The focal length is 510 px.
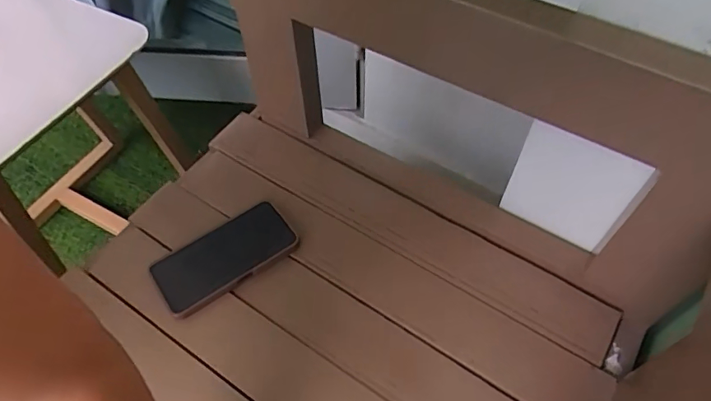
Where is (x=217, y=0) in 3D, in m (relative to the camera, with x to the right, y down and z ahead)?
(-0.340, -0.492, 1.243)

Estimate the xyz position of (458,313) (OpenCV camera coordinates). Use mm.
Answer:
(113, 123, 555)

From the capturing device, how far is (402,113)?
1.053 meters

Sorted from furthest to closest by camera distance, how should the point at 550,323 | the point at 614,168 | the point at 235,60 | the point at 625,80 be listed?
the point at 235,60, the point at 550,323, the point at 614,168, the point at 625,80

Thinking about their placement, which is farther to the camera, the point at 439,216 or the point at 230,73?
the point at 230,73

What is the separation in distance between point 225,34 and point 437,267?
95.7 centimetres

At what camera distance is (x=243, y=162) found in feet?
2.241

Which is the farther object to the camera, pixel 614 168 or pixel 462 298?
pixel 462 298

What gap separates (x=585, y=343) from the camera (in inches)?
21.03

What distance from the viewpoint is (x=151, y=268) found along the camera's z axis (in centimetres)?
58.5

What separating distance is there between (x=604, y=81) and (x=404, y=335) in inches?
12.35

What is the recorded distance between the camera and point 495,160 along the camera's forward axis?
1.069 metres

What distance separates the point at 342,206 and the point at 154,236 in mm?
236

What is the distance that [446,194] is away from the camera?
63.9 cm

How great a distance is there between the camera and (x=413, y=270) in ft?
1.935

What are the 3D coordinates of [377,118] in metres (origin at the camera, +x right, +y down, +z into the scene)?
(0.046, -0.177, 1.089)

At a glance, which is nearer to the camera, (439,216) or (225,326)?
(225,326)

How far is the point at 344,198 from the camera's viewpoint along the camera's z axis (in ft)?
2.108

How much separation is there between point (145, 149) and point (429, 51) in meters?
0.976

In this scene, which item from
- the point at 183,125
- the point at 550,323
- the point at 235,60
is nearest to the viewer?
the point at 550,323

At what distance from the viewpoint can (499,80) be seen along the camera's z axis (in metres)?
0.424

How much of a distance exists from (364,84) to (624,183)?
0.628 meters

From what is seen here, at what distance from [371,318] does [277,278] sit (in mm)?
118
